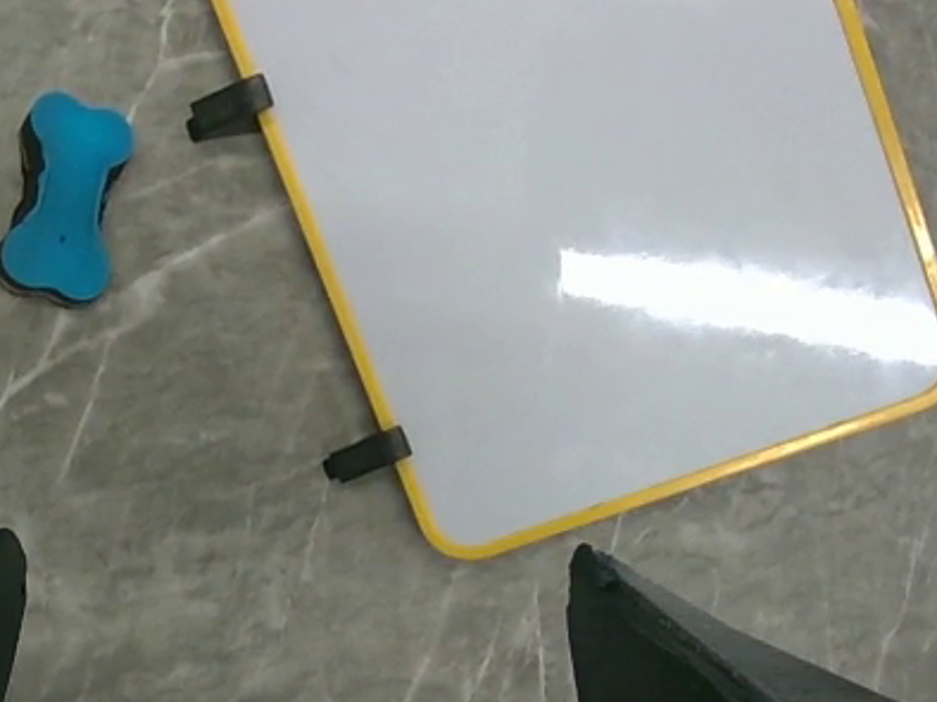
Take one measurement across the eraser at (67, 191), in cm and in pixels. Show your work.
Real size ≈ 7.2 cm
Opposite edges: (47, 295), (85, 104)
Size in pixels = √((85 - 47)² + (295 - 104)²) = 195 px
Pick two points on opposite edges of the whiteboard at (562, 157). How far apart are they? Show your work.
Real size ≈ 21.5 cm
Opposite edges: (301, 227), (878, 74)
Size in pixels = √((878 - 301)² + (227 - 74)²) = 597 px
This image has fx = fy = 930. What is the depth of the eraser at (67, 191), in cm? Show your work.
Depth = focal length × real size / size in pixels = 930 × 7.2 / 195 = 34.3 cm
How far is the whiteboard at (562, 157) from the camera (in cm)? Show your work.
Depth = focal length × real size / size in pixels = 930 × 21.5 / 597 = 33.5 cm
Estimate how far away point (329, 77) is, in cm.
36.2
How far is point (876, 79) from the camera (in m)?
0.325
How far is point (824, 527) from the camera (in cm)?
53.0
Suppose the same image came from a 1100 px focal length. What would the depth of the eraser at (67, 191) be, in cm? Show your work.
Depth = focal length × real size / size in pixels = 1100 × 7.2 / 195 = 40.6 cm
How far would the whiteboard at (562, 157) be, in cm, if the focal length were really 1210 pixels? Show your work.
Depth = focal length × real size / size in pixels = 1210 × 21.5 / 597 = 43.6 cm
